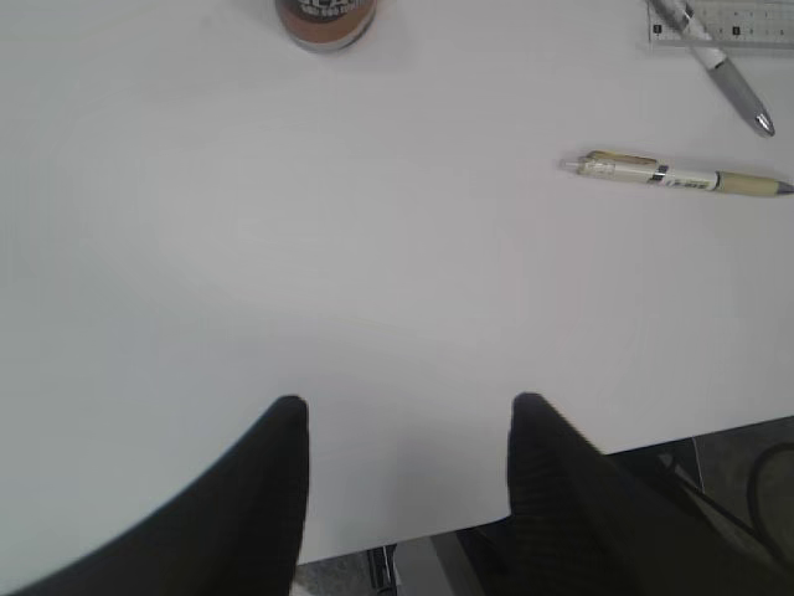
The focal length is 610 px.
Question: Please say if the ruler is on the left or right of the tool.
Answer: Right

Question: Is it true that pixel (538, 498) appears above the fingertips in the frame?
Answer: No

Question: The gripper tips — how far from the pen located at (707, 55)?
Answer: Roughly 35.8 cm

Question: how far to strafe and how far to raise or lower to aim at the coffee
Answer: Left 4.2 cm; up 8.1 cm

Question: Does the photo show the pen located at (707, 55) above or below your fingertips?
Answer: Above

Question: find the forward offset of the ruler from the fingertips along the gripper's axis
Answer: Roughly 31.3 cm

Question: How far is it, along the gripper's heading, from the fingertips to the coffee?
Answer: Roughly 24.2 cm

